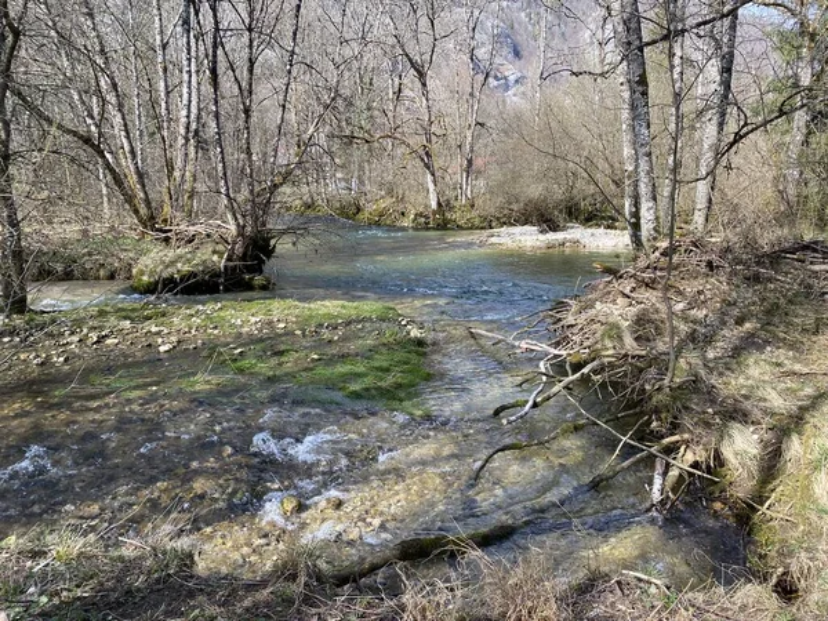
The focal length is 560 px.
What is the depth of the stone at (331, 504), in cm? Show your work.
Edge pixels: (317, 505), (343, 503)
Actual size ≈ 17.3 cm
Size in pixels = √((343 - 317)² + (505 - 503)²) = 26 px
Depth = focal length × actual size / size in pixels = 560 × 17.3 / 26 = 372.6 cm
